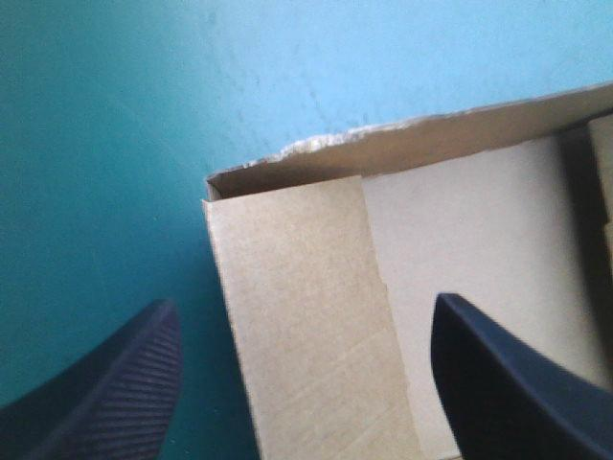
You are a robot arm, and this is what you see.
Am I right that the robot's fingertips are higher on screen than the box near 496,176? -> no
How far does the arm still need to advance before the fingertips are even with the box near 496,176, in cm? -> about 17.8 cm
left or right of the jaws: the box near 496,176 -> right
